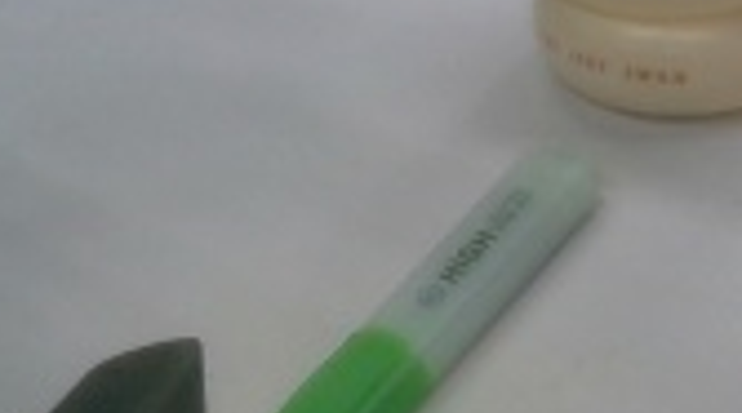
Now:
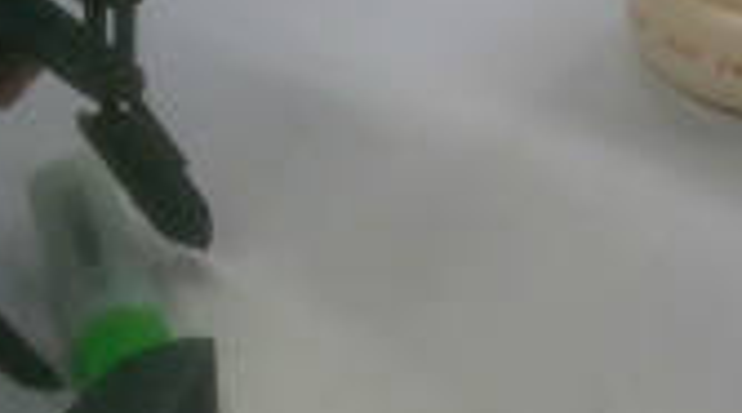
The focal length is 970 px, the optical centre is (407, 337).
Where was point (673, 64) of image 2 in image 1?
[584, 78]
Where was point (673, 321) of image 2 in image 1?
[612, 306]
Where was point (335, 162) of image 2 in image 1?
[283, 201]
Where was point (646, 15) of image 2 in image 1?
[555, 37]
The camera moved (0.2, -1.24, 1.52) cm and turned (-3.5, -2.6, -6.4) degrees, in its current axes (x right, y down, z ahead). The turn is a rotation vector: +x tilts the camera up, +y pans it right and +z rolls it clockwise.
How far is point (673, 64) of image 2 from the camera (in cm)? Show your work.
Match in image 1: (584, 78)
Lens distortion: small
Without the rotation = (584, 78) rotated by (3.5, 2.6, 6.4) degrees = (665, 35)
Parallax in y = 35 - 64 = -29 px
Pixels from centre = 35 - 337 = -302 px
Depth = (focal length · move down - pixels from centre · move ahead) / parallax = (970 · (-1.24) - (-302) · 1.52) / (-29) = (-1202.8 - (-459.04)) / (-29) = -743.76 / (-29) = 25.6 cm
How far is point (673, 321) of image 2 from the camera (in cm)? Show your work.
Match in image 1: (612, 306)
Lens distortion: small
Without the rotation = (612, 306) rotated by (3.5, 2.6, 6.4) degrees = (665, 272)
Parallax in y = 272 - 321 = -49 px
Pixels from centre = 272 - 337 = -65 px
Depth = (focal length · move down - pixels from centre · move ahead) / parallax = (970 · (-1.24) - (-65) · 1.52) / (-49) = (-1202.8 - (-98.8)) / (-49) = -1104 / (-49) = 22.5 cm
